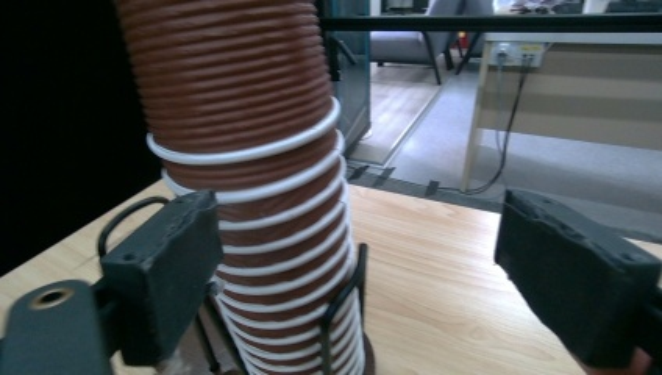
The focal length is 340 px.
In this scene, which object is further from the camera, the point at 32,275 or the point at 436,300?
the point at 32,275

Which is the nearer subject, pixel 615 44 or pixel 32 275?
pixel 32 275

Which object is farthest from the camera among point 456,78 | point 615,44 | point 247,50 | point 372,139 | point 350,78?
point 456,78

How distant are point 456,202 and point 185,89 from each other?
60.67 inches

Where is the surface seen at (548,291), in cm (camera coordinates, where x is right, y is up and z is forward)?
(4.9, -2.3, 7.5)

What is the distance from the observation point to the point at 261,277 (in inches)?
6.27

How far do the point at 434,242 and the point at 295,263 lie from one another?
0.28 meters

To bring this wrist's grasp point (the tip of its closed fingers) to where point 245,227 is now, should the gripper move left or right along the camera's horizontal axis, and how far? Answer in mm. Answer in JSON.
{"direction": "left", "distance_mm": 44}

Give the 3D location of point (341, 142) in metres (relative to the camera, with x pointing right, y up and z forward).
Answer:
(0.006, 0.021, 0.161)

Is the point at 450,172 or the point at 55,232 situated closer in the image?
the point at 55,232

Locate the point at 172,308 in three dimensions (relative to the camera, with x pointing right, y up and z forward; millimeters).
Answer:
(-33, -26, 72)

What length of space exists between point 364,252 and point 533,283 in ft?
0.43

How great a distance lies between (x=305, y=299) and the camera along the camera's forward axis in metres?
0.17

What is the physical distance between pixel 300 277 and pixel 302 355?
0.06m

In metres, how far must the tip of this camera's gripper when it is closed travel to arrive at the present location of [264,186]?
0.04

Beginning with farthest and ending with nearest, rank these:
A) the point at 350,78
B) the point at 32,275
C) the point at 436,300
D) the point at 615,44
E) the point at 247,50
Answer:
the point at 350,78, the point at 615,44, the point at 32,275, the point at 436,300, the point at 247,50

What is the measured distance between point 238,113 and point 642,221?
1.77m

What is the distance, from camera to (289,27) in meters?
0.12

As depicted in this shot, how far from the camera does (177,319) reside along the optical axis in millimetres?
74

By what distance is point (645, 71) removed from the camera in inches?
42.76

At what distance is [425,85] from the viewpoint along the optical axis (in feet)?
9.89

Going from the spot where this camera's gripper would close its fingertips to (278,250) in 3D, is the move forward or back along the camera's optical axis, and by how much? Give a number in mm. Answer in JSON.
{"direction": "forward", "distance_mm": 40}

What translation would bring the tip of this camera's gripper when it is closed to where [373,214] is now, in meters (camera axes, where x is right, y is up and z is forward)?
(0.050, -0.027, 0.336)

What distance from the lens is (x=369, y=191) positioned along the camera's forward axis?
49.6 centimetres

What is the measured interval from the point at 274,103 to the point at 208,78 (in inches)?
0.96

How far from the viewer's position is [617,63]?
1106mm

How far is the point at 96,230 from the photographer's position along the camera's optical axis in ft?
1.51
